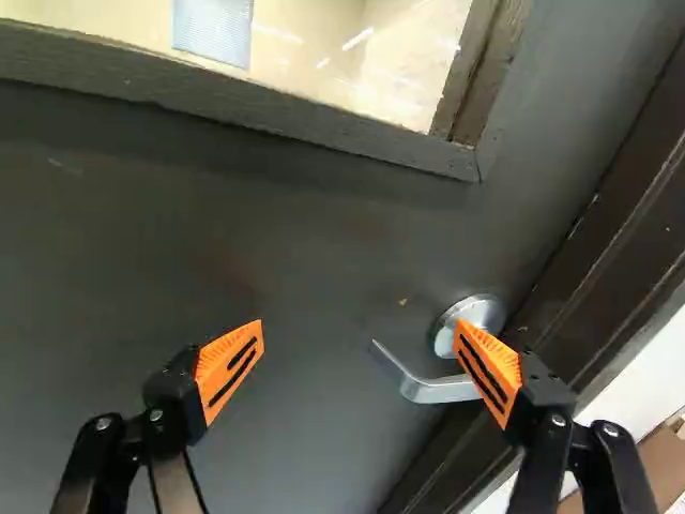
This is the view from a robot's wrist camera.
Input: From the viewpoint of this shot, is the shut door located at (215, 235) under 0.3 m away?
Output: yes
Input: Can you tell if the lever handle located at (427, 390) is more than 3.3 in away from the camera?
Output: yes
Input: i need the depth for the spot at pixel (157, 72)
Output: 107 mm
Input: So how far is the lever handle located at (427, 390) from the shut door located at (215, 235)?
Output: 184 mm
